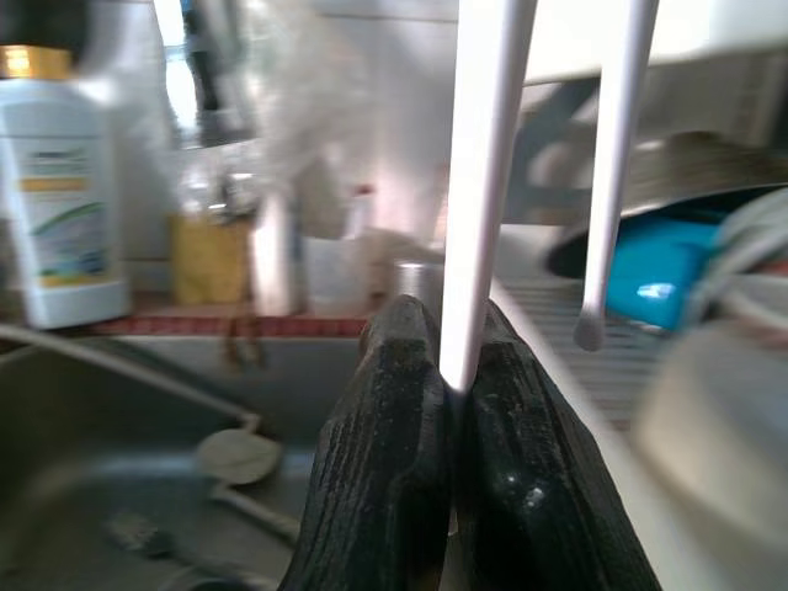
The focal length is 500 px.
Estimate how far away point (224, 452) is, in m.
0.47
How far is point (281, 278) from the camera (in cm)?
47.7
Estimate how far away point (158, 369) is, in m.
0.47
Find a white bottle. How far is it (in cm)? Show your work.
Pixel: (58, 197)
Edges: (40, 48), (72, 323)
Span in pixels = √((72 - 40)² + (323 - 48)²) = 277 px
Physical span ≈ 22.8 cm
Distance from the camera = focal length · physical span / span in pixels = 500 · 22.8 / 277 = 41.2 cm
